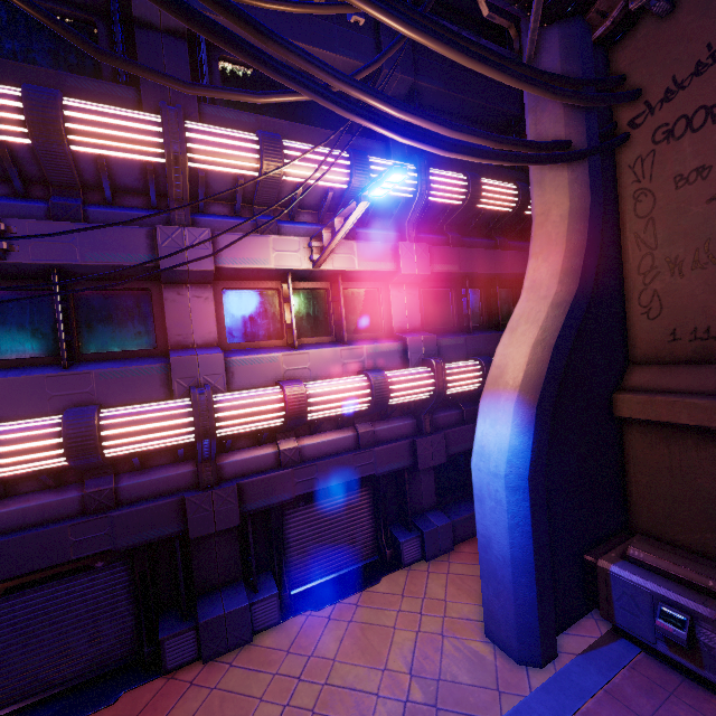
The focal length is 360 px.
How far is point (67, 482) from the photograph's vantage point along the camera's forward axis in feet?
19.5

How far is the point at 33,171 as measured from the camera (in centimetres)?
561

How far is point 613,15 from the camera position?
636 cm

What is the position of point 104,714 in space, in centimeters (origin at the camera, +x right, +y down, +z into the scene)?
(-394, 554, 557)

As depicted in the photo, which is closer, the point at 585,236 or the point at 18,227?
the point at 18,227

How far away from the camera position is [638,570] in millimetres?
5875

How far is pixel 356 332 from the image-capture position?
8.79 m

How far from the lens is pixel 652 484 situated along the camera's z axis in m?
6.92

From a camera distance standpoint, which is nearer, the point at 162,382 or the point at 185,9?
the point at 185,9

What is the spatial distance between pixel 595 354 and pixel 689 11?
602cm

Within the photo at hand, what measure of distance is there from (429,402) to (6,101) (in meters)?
8.74

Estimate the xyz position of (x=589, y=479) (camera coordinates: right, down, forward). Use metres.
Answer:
(4.35, 2.28, 6.73)

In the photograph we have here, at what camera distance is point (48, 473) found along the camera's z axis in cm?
551

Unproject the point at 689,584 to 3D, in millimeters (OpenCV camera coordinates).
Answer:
(5067, 3461, 5469)

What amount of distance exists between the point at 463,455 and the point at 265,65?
32.0ft

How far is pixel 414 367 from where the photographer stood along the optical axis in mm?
8555

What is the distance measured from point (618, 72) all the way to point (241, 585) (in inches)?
498

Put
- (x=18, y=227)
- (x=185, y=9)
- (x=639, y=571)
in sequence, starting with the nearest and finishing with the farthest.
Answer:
1. (x=185, y=9)
2. (x=18, y=227)
3. (x=639, y=571)

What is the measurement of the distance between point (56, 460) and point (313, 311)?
17.1ft

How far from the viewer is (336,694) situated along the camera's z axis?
555cm

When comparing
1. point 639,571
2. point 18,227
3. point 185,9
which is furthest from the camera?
point 639,571

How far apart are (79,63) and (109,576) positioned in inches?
356
